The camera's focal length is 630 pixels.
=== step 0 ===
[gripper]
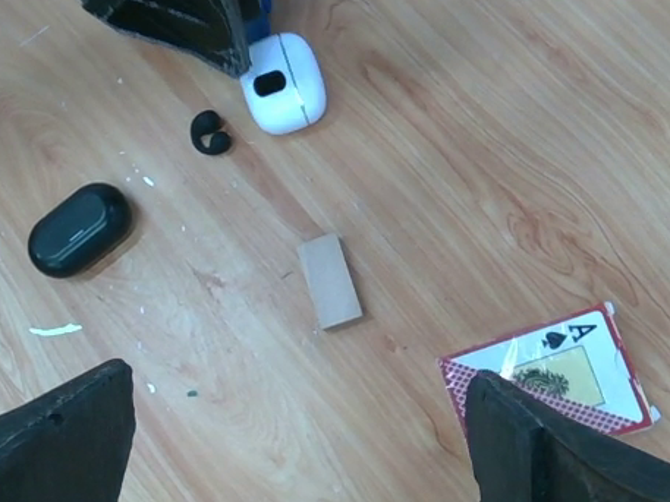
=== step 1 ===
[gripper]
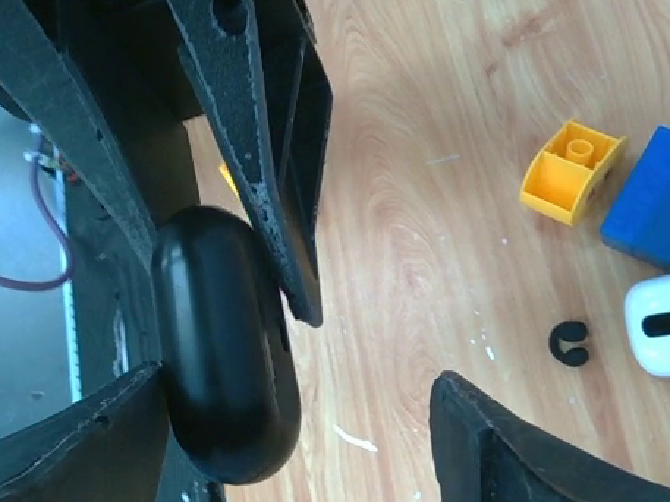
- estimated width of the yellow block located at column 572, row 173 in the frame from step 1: 0.036 m
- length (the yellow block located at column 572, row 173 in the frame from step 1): 0.056 m
